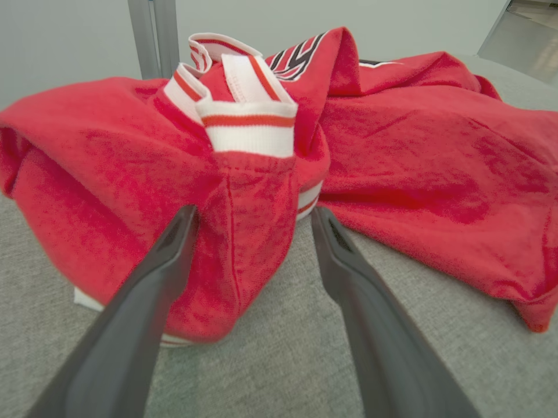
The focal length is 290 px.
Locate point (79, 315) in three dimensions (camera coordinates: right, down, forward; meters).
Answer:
(-0.078, 0.042, 0.103)

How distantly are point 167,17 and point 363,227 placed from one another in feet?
1.689

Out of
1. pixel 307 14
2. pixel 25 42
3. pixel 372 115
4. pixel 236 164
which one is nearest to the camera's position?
pixel 236 164

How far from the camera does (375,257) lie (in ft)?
0.480

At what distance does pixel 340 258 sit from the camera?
0.271 ft

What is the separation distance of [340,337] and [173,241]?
0.079m

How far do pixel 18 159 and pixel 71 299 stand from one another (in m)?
0.058

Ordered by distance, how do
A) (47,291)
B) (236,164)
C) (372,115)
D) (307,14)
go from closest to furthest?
1. (236,164)
2. (47,291)
3. (372,115)
4. (307,14)

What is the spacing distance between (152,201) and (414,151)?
0.435ft

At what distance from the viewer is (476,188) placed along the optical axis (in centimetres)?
16.5

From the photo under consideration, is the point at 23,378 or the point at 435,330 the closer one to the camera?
the point at 23,378

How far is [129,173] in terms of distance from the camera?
0.090 metres

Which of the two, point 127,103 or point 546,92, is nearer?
point 127,103

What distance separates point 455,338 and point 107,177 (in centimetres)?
15.2

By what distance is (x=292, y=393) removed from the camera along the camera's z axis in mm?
102

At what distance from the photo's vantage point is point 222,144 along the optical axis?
3.38 inches

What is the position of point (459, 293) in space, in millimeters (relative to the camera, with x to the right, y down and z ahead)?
(85, 40, 142)

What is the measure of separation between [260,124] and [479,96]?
0.586ft

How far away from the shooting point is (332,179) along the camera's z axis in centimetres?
15.2

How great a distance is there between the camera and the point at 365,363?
0.219 ft

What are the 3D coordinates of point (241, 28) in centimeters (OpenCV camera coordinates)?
(-7.2, -35.3, 53.0)

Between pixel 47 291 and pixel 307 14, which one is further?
pixel 307 14

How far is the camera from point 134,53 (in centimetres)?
46.4
